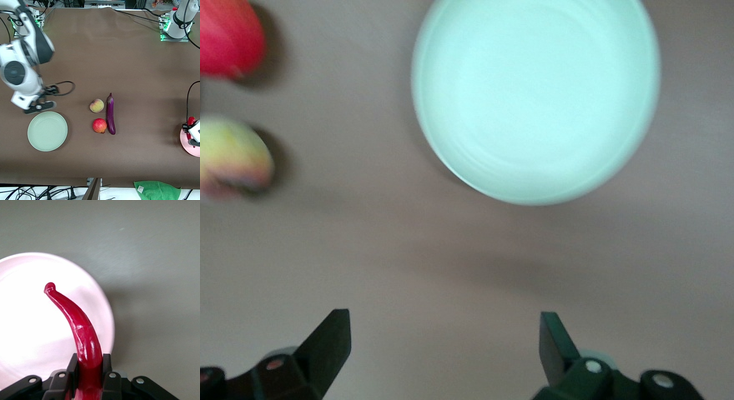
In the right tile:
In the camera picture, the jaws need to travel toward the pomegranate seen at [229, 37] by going up.
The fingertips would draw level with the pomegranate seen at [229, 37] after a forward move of 118 millimetres.
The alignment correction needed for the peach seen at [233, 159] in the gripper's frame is 191 millimetres left and 82 millimetres up.
